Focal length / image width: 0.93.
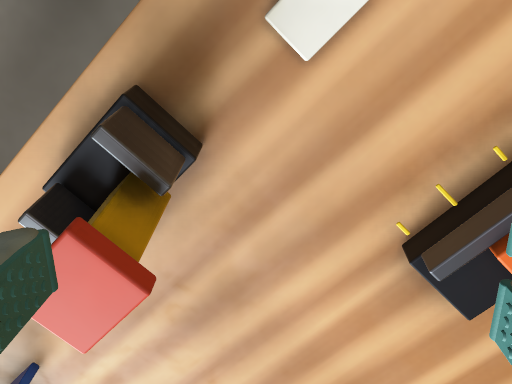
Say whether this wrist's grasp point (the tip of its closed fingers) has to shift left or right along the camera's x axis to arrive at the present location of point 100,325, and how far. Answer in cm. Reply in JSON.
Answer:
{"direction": "left", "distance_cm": 7.6}

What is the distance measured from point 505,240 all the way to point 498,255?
1.1cm

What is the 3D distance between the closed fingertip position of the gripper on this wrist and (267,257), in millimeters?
236

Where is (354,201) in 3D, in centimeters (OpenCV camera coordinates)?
(7.0, 0.7, 34.1)

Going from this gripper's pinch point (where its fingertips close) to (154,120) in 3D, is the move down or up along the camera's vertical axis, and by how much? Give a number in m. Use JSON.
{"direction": "up", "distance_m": 0.063}

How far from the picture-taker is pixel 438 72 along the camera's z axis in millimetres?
301

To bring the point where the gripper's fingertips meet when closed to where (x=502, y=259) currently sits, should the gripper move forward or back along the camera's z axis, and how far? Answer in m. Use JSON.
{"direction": "forward", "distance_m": 0.157}

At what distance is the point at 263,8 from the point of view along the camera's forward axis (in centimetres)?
29.1

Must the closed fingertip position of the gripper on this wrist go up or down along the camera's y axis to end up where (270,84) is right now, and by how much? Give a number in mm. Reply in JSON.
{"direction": "up", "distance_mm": 89}

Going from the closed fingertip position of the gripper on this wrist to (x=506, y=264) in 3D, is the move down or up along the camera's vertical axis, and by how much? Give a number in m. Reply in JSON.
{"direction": "down", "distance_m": 0.025}

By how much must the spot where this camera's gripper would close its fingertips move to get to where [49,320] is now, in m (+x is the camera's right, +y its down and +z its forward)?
(-0.100, 0.040, 0.090)

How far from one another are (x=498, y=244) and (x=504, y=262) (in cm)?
1.2

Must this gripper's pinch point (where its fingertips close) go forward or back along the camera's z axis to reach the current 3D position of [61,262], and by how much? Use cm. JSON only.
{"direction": "forward", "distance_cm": 7.6}

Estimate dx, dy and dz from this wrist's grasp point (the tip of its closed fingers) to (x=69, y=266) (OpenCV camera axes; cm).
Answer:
(-8.5, 1.3, 7.7)

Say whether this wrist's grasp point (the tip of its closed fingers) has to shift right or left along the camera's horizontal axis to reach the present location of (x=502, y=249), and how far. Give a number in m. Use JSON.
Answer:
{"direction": "right", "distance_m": 0.144}

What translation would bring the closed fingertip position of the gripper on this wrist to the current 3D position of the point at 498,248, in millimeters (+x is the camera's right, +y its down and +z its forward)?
(143, 16, 161)

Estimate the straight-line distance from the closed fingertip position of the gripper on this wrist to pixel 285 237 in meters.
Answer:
0.23

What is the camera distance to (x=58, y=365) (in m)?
0.42

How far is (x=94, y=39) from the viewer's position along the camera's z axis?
1.13 meters
